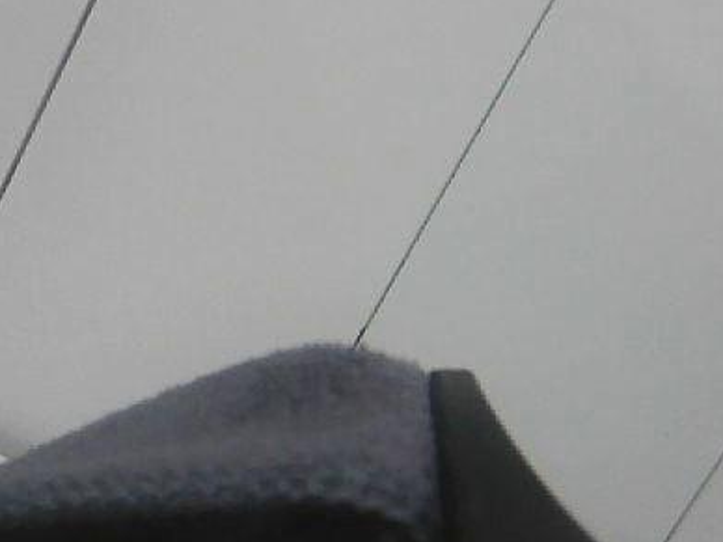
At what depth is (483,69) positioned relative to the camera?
82.0 cm

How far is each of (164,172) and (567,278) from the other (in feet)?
1.281

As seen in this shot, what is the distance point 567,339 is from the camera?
2.952ft

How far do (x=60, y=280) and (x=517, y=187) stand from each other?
17.48 inches

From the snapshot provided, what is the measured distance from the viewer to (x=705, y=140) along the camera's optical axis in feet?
2.725

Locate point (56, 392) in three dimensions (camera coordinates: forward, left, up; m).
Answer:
(0.957, 0.299, -0.118)

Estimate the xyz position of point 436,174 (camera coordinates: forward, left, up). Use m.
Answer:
(0.853, -0.070, 0.089)

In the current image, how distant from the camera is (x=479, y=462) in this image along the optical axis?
0.092m

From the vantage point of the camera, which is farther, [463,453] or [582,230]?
[582,230]

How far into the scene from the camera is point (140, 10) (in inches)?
32.54

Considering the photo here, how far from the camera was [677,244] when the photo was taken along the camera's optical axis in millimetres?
864

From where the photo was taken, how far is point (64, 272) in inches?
36.03

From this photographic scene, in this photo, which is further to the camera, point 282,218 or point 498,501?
point 282,218

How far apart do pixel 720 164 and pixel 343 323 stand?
1.252 feet

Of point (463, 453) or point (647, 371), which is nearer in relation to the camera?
point (463, 453)

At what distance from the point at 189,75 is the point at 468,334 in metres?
0.356

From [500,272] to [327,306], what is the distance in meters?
0.169

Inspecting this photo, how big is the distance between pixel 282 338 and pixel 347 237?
12.0 cm

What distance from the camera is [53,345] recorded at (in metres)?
0.941

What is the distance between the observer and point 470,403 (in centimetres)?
10.5

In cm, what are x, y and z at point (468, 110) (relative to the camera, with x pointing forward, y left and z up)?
(83.3, -9.7, 14.5)
